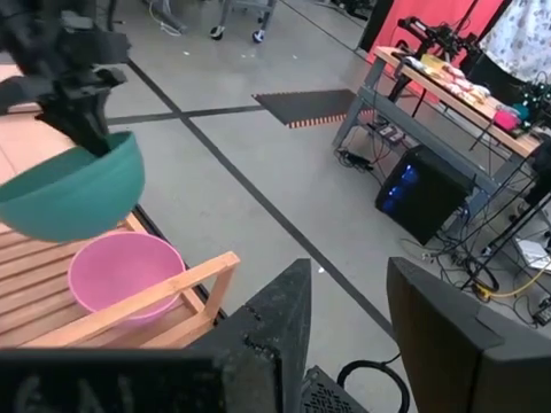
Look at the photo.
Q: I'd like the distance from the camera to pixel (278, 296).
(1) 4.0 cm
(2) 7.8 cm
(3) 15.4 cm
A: 2
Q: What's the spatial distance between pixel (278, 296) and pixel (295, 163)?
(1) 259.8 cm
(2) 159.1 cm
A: 1
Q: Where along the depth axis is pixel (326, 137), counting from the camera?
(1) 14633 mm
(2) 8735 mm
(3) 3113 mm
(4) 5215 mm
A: 3
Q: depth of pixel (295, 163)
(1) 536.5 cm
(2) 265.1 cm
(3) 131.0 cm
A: 2
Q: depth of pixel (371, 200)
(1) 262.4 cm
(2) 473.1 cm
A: 1
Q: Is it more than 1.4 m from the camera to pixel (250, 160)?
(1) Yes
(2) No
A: 1
